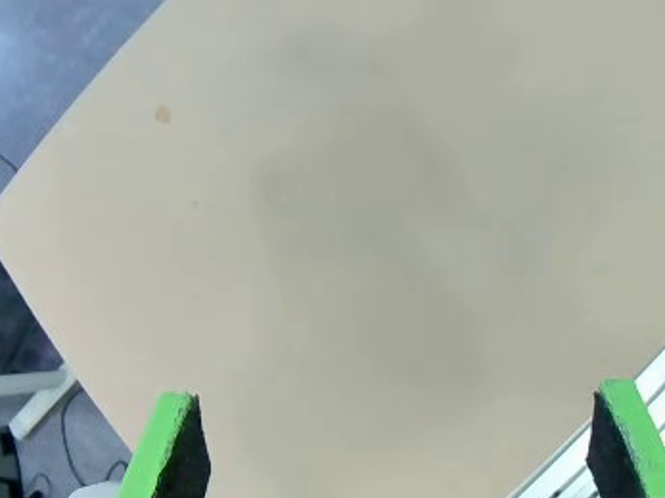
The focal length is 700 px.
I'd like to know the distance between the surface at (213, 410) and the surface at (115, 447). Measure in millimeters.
1166 mm
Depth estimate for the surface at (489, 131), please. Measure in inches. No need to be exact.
24 in
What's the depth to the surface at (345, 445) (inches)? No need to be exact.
24 in
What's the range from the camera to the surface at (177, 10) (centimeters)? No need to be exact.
71 cm
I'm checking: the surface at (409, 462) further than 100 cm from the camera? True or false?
false
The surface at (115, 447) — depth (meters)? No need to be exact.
1.67 m
